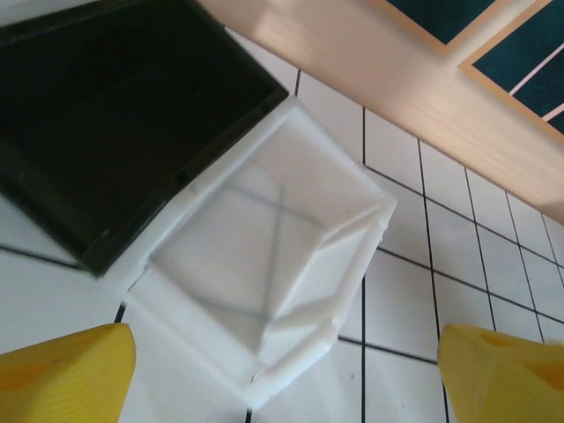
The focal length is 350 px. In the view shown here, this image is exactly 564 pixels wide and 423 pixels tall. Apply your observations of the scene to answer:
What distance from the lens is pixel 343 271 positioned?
9.22 inches

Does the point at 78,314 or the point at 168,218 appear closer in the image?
the point at 168,218

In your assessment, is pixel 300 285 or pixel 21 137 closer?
pixel 21 137

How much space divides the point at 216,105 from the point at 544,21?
0.342 meters

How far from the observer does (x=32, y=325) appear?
196 mm

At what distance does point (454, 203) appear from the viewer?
1.552 feet

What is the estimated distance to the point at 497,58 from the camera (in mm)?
389

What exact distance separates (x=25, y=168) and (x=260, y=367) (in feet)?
0.551

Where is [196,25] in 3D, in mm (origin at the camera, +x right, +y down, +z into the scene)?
(-62, -140, 258)

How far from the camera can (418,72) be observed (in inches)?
16.34

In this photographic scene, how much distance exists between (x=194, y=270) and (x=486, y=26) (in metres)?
0.381

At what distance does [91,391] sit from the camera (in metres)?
0.074

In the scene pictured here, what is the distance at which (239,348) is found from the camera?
207 mm

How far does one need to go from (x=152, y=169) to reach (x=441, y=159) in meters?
0.407

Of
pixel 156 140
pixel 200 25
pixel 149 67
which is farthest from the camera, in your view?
pixel 149 67

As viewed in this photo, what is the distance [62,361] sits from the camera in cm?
7.0

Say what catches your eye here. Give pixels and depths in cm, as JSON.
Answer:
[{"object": "white bin", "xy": [265, 239], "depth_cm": 29.6}, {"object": "black bin", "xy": [177, 181], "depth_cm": 19.1}]

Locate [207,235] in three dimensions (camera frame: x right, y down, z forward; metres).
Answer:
(-0.057, 0.017, 0.273)
